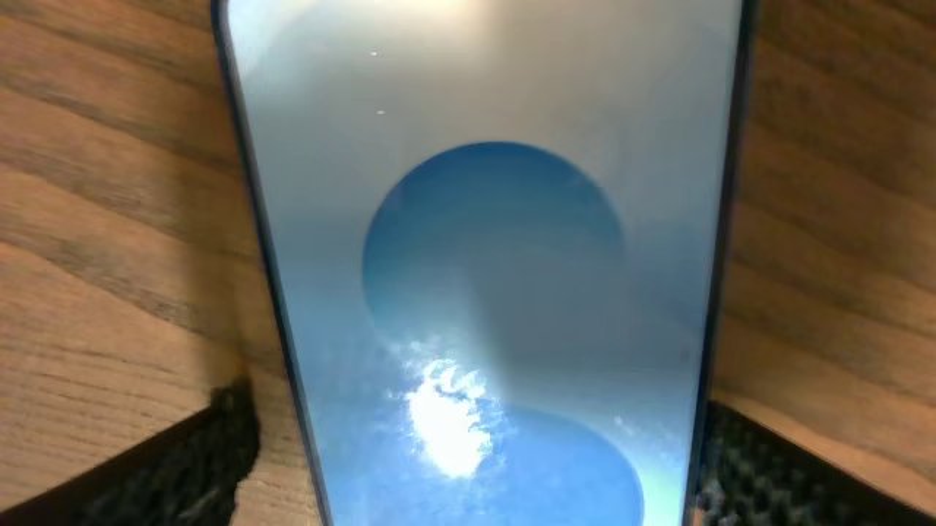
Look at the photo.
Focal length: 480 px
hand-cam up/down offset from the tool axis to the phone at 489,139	Up: 5.8cm.
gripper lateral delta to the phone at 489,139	Right: 0.4cm.
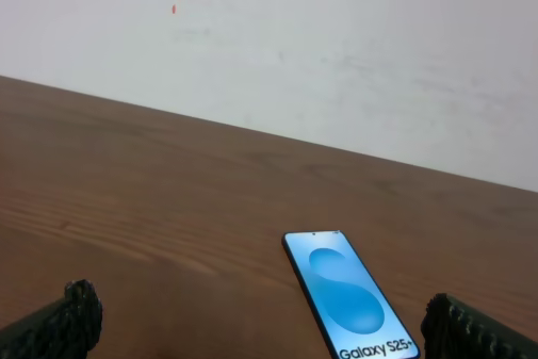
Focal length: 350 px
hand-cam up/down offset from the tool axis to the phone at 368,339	Down: 15.8cm.
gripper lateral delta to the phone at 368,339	Right: 8.6cm.
